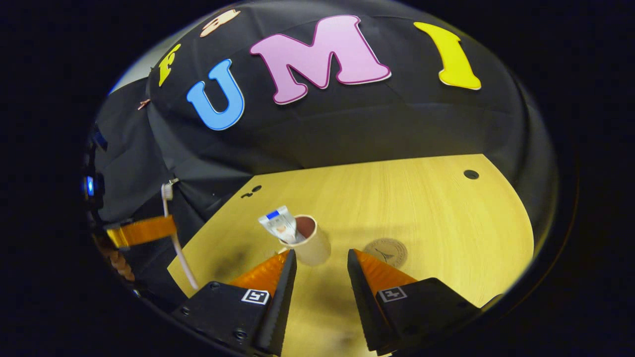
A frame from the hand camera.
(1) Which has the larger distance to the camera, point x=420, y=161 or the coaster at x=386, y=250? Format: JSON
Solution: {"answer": "point x=420, y=161"}
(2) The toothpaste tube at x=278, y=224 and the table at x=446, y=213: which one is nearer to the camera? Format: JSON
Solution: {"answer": "toothpaste tube"}
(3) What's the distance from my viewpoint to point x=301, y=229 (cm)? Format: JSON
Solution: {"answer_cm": 29.6}
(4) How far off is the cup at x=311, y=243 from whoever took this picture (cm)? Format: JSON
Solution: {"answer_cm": 24.6}
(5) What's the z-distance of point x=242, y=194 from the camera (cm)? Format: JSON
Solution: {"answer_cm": 70.8}
